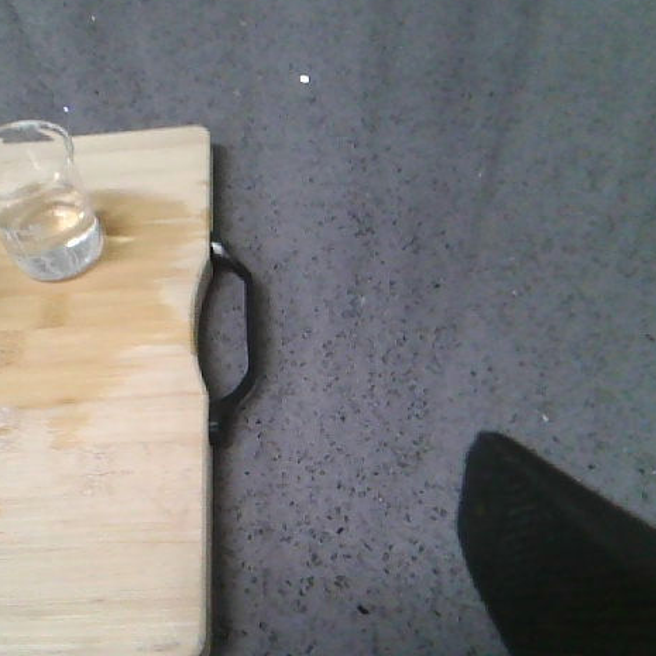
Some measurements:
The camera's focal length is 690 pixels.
Gripper aimed at the black handle at (223, 408), within 5 centimetres? Write 1 for yes and 0 for no.
=> 0
